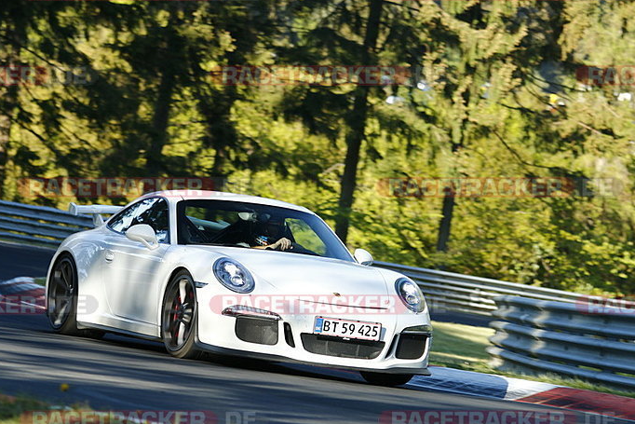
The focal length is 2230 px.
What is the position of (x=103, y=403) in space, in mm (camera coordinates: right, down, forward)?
(-1089, 973, 11365)

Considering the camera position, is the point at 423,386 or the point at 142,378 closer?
the point at 142,378

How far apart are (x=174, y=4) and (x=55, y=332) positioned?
4086cm

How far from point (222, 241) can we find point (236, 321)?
233cm

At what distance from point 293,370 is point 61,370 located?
408cm

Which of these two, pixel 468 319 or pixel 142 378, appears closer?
pixel 142 378

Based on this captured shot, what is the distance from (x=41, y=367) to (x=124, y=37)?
4806 centimetres

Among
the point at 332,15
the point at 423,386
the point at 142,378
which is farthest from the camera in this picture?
the point at 332,15

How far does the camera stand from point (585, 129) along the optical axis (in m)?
62.7

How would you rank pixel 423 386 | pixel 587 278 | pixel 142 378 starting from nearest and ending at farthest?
pixel 142 378
pixel 423 386
pixel 587 278

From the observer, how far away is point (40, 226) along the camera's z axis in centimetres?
4556

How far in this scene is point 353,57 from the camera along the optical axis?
192ft

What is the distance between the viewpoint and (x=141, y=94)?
201ft

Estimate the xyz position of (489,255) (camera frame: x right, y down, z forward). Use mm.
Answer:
(5743, 1463, 74470)

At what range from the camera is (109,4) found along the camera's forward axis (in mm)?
60094

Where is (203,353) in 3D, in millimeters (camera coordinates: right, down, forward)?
(-829, 1029, 16208)

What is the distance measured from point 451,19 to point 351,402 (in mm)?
45661

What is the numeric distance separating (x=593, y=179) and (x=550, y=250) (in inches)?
351

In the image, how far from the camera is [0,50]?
5955cm

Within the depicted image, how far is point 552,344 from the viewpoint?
20863 millimetres

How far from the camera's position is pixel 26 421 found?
32.0 ft

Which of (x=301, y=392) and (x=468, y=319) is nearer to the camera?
(x=301, y=392)

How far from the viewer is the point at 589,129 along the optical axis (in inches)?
2469
